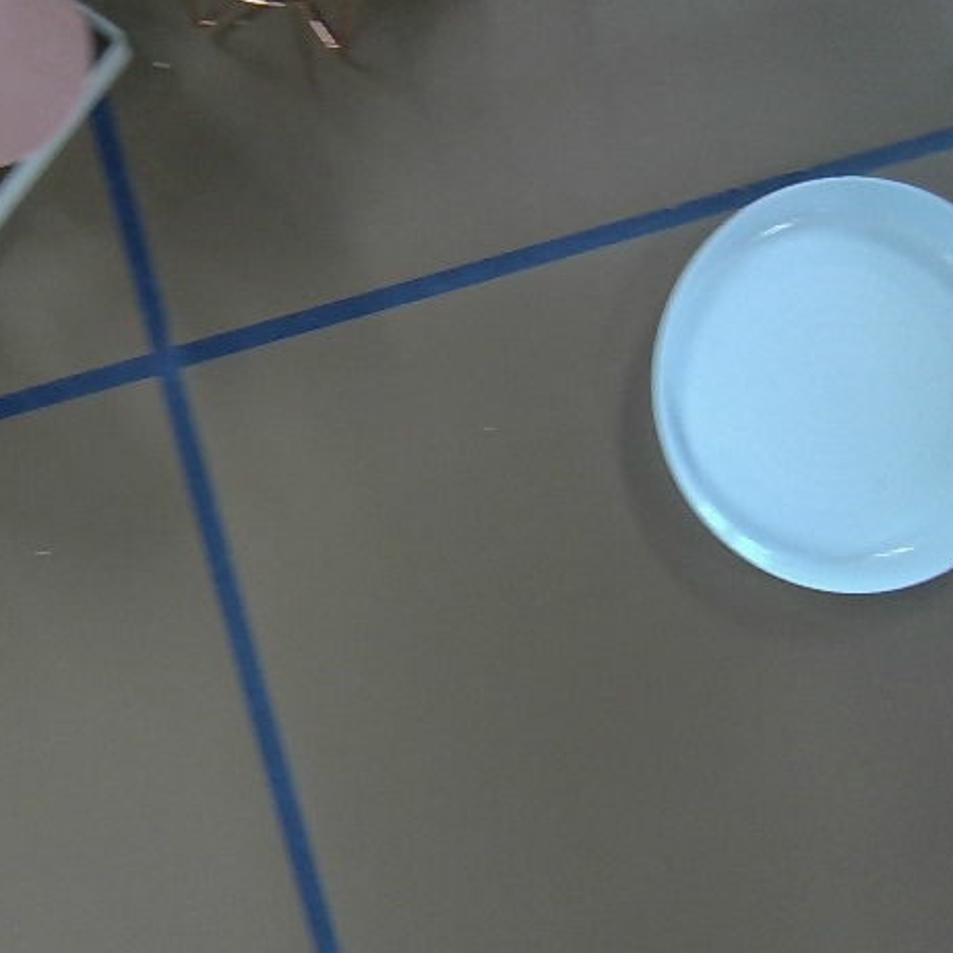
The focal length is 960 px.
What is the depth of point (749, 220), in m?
0.435
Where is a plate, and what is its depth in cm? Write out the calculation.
Location: (852, 354)
Endpoints: (852, 178), (852, 592)
Size in the image = 592 - 178 = 414 px
Actual size: about 18.7 cm
Depth = focal length * actual size / size in the image = 960 * 18.7 / 414 = 43.4 cm
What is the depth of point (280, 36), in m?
0.427
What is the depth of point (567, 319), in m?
0.429
